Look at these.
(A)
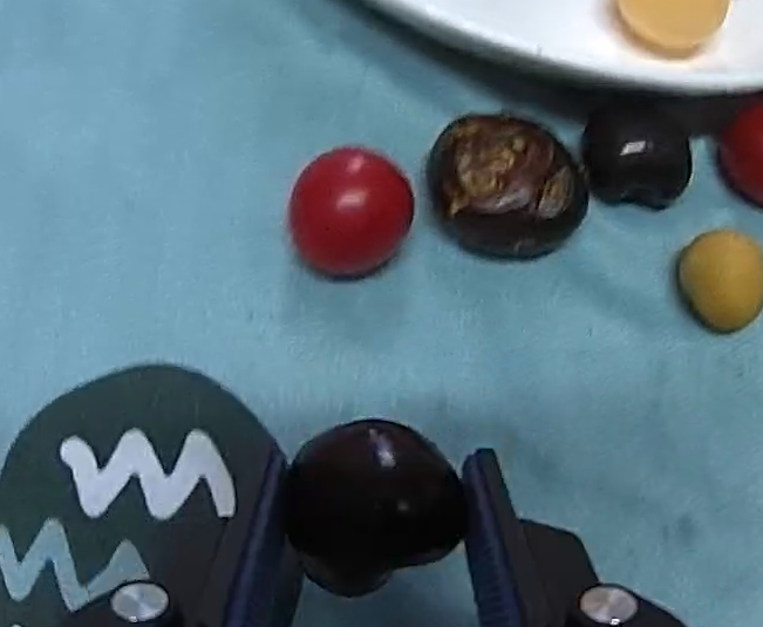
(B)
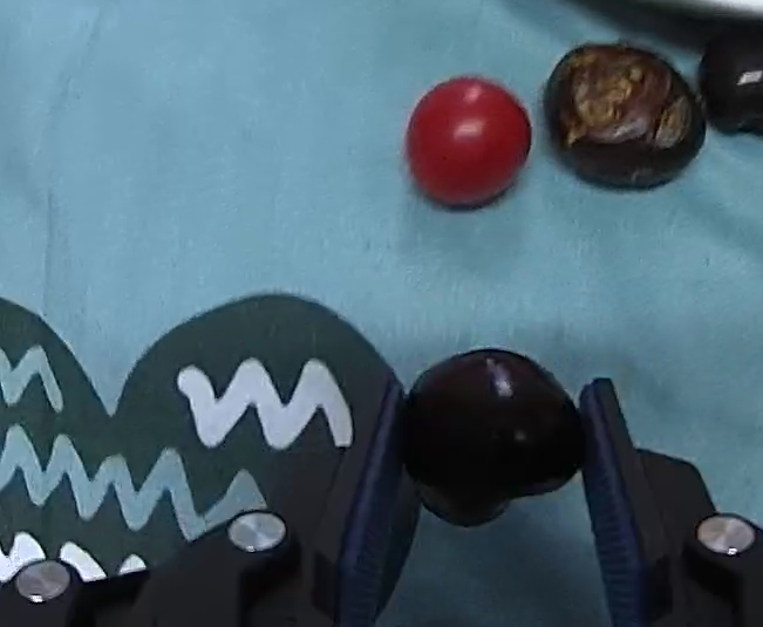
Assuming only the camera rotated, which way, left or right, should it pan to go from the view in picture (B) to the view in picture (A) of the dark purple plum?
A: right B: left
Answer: A
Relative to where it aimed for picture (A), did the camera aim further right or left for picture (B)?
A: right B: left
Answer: B
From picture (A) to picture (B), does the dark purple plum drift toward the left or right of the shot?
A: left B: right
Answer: B
